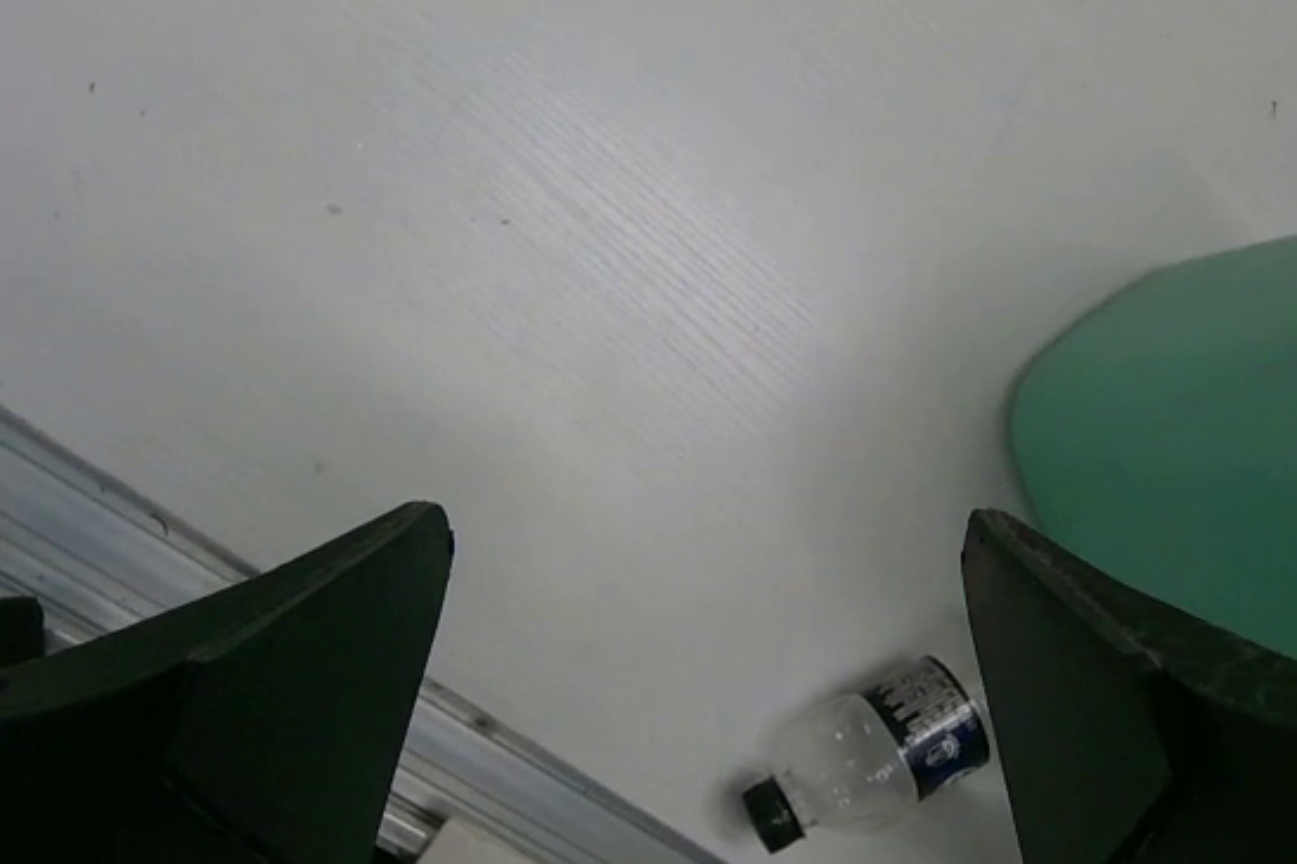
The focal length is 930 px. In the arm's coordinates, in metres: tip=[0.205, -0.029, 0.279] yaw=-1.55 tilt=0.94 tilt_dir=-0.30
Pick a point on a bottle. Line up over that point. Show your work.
Bottle: pixel (872, 753)
Going straight down, the gripper lands at: (485, 452)
Offset right in the picture: about 0.162 m
Offset up in the picture: about -0.136 m
Picture right, in the arm's axes = (cos(yaw), sin(yaw)) = (cos(-1.55), sin(-1.55)) = (0.021, -1.000)
Picture up, in the arm's axes = (-sin(yaw), cos(yaw)) = (1.000, 0.021)
Move = offset right * picture right + offset up * picture up = 0.162 * (0.021, -1.000) + (-0.136) * (1.000, 0.021) = (-0.133, -0.165) m
Goal = tip + move = (0.205, -0.029) + (-0.133, -0.165) = (0.072, -0.194) m
Length of the move = sqrt((-0.133)^2 + (-0.165)^2) = 0.212 m
Already lined up (within 0.02 m)? 0.212 >= 0.02, so no
